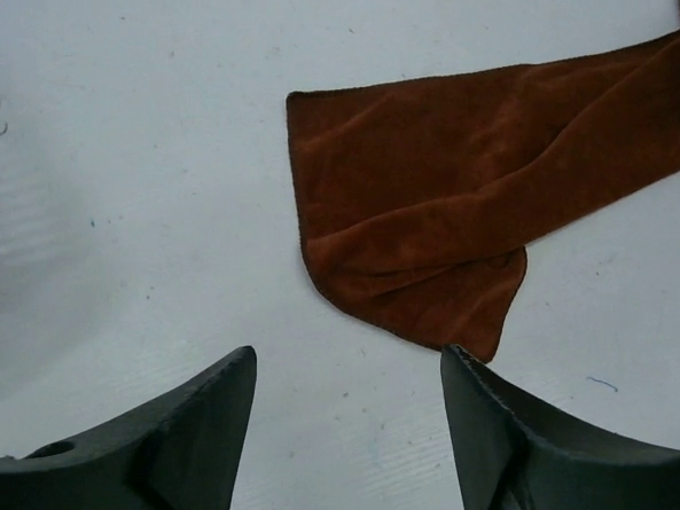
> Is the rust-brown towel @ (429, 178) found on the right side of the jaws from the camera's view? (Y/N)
Y
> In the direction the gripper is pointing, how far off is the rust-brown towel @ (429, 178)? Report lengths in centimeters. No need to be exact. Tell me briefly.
To be level with the rust-brown towel @ (429, 178), the gripper must still advance 19 cm.
